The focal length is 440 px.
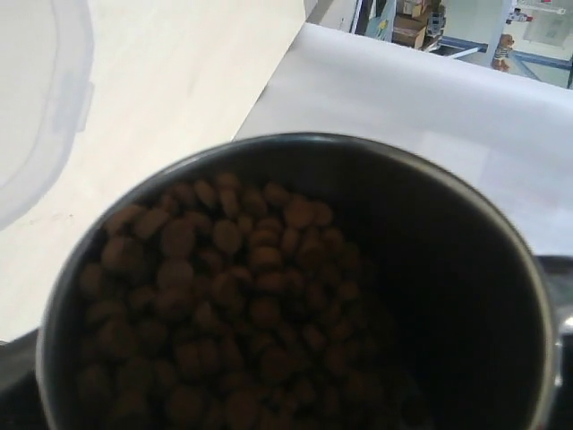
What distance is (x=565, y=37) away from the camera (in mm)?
3104

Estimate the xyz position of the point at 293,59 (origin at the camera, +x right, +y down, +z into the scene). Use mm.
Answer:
(11, -190, 614)

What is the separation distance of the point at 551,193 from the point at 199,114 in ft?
1.230

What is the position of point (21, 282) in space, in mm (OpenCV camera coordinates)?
(-221, 72, 373)

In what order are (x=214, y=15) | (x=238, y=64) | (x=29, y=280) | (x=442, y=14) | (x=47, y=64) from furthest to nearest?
(x=442, y=14) → (x=238, y=64) → (x=214, y=15) → (x=29, y=280) → (x=47, y=64)

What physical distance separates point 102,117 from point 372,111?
0.305 m

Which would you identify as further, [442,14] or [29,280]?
[442,14]

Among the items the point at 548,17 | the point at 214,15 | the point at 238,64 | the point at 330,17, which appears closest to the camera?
the point at 214,15

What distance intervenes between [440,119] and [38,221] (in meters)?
0.421

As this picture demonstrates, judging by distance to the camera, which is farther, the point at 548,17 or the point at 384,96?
the point at 548,17

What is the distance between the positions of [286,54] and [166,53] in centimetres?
22.5

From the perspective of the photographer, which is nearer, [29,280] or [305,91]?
[29,280]

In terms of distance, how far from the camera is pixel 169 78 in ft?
1.515

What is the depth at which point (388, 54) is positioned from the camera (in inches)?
22.58

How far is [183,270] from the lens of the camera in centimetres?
9.8

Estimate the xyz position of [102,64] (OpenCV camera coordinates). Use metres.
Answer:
(-0.156, -0.113, 0.379)

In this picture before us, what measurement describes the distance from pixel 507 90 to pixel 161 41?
1.253ft

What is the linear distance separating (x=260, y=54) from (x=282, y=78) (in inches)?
1.95

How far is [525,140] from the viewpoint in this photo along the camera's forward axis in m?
0.474

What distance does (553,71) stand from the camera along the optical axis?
320.1 cm

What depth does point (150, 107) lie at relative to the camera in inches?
17.83

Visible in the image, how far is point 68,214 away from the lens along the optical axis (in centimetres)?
39.8

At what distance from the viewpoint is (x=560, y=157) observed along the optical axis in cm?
45.6
